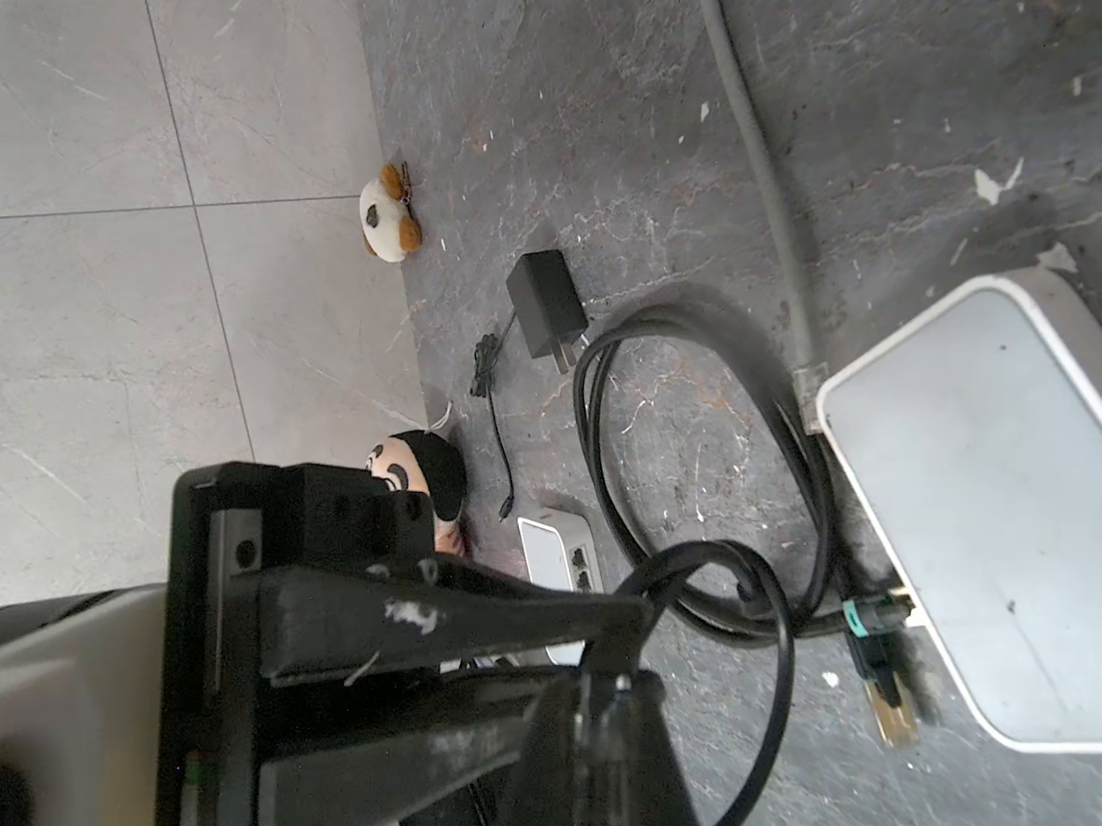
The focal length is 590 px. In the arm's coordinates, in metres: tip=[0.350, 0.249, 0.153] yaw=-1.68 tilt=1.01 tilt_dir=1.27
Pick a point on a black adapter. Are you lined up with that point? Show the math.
Black adapter: pixel (543, 291)
Spot straight below the gripper: (968, 506)
Gap right in the picture ≈ -0.234 m
Gap up in the picture ≈ 0.020 m
Picture right, in the arm's axes = (cos(yaw), sin(yaw)) = (cos(-1.68), sin(-1.68)) = (-0.109, -0.994)
Picture up, in the arm's axes = (-sin(yaw), cos(yaw)) = (0.994, -0.109)
Move = gap right · picture right + gap up · picture up = -0.234 · (-0.109, -0.994) + 0.020 · (0.994, -0.109) = (0.045, 0.230) m
New position = tip + move = (0.350, 0.249) + (0.045, 0.230) = (0.395, 0.479) m
Length of the move = √(0.045² + 0.230²) = 0.234 m
Lined up (within 0.02 m)? 0.234 ≥ 0.02, so no
